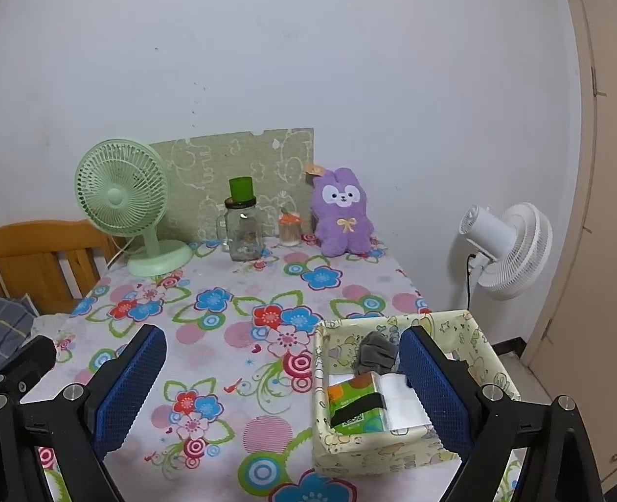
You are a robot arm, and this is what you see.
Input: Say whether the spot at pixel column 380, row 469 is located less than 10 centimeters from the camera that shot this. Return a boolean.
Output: False
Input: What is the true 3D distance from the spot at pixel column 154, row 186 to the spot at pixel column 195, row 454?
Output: Roughly 47.7 centimeters
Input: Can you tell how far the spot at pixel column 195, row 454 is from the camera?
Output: Roughly 26.6 centimeters
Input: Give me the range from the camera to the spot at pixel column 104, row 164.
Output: Roughly 47.1 centimeters
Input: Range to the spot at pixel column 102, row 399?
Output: Roughly 6.1 centimeters
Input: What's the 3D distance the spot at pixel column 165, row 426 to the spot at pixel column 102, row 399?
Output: Roughly 31.4 centimeters
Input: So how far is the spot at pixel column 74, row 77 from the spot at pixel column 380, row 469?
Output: Roughly 104.9 centimeters
